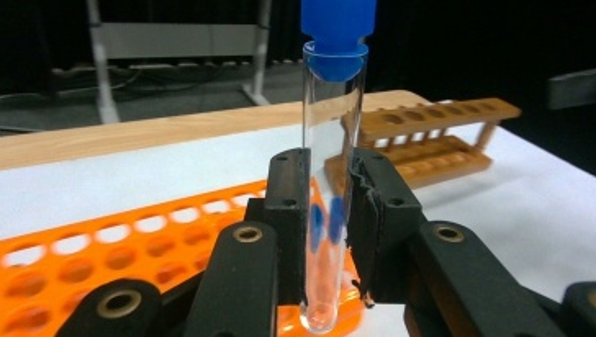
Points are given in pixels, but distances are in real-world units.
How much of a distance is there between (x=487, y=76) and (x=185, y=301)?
1293 mm

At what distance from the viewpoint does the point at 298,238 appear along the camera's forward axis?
0.268ft

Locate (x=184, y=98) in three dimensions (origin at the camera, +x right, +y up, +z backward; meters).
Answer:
(-0.598, 0.366, -1.855)

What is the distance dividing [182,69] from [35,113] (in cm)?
84.8

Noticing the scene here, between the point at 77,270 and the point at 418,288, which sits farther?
the point at 77,270

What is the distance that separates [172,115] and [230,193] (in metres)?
1.56

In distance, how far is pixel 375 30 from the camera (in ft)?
4.97

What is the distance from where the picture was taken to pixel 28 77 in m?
1.41

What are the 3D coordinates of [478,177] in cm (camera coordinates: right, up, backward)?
(22.4, -1.1, -44.3)

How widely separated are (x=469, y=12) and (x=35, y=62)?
63.14 inches

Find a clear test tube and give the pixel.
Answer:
[331,174]

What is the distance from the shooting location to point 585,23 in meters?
0.91

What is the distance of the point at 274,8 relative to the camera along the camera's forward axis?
2.26 metres

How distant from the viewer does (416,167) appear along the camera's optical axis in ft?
1.33

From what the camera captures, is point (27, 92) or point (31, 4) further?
point (27, 92)

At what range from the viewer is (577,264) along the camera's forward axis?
0.34 meters

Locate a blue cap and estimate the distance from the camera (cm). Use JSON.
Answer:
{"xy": [339, 20], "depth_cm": 6.2}

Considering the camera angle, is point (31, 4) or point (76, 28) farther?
point (76, 28)

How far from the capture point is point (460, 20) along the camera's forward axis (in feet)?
3.96
